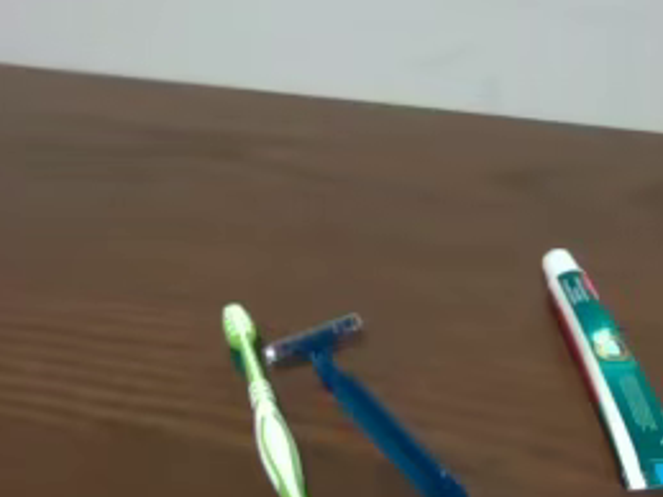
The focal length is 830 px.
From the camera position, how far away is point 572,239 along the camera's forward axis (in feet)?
1.505

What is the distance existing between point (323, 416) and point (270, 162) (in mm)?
239

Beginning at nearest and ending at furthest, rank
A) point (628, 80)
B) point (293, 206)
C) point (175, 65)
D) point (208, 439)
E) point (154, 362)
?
point (208, 439), point (154, 362), point (293, 206), point (628, 80), point (175, 65)

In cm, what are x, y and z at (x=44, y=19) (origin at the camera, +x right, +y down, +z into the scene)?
(-20.5, -17.0, 67.6)

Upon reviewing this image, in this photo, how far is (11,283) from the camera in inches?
17.58

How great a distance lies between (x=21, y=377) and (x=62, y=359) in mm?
17

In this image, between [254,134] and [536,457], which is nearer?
[536,457]

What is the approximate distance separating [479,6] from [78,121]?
0.283m

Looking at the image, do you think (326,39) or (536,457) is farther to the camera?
(326,39)

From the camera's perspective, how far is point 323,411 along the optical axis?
1.159 ft

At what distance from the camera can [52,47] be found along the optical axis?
2.259 ft

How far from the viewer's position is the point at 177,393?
1.212 ft

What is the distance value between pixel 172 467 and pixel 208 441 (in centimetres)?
1.7

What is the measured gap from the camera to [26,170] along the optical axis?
553 mm

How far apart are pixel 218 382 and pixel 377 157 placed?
0.230m

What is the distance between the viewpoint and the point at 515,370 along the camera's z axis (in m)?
0.367

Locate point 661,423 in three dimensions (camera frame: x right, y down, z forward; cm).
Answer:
(13.1, 7.1, 31.4)

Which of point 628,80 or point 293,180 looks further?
point 628,80

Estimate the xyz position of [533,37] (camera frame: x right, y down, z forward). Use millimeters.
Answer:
(142, -149, 571)

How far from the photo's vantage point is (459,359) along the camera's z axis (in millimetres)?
376

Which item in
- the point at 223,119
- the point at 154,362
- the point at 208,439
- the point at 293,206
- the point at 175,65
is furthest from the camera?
the point at 175,65

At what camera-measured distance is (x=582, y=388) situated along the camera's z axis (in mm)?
353

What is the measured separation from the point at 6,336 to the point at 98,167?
16.6cm
